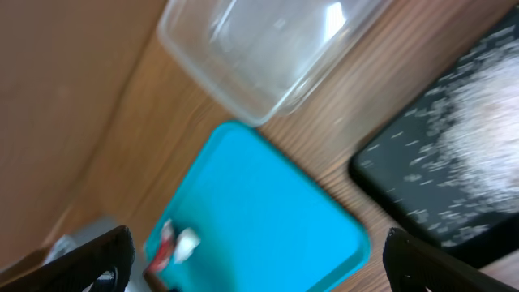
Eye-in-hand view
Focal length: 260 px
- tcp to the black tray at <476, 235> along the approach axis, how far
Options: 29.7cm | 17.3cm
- 17.3cm
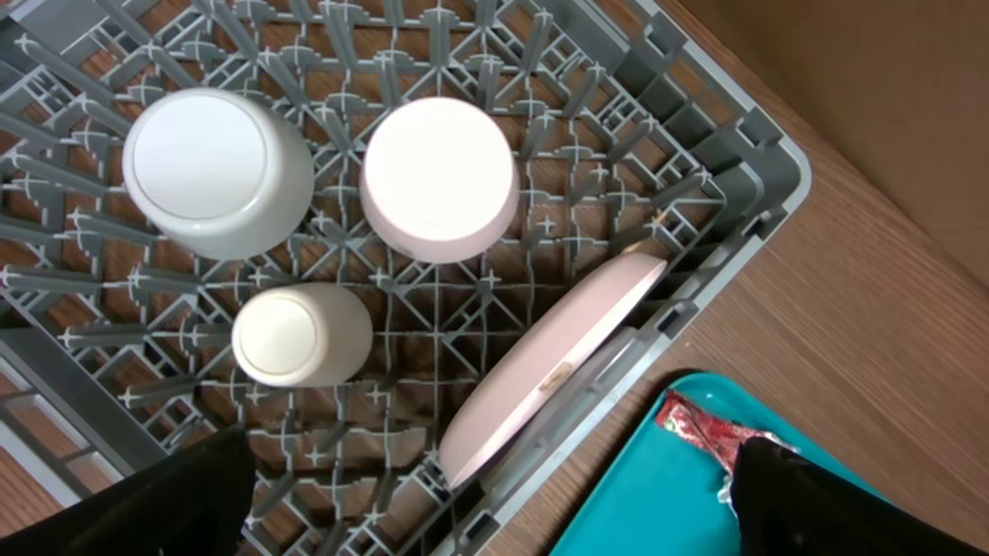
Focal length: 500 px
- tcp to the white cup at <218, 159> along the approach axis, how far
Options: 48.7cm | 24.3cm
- 24.3cm
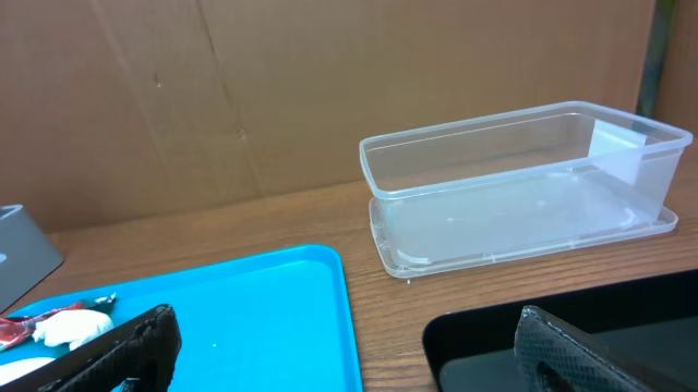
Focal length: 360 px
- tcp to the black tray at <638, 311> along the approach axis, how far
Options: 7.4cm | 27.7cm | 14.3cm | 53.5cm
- 14.3cm
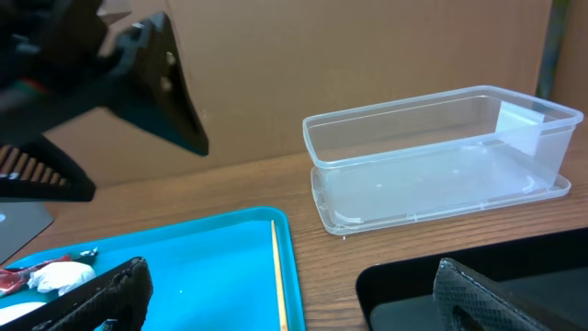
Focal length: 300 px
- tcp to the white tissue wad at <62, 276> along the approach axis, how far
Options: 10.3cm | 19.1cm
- 19.1cm
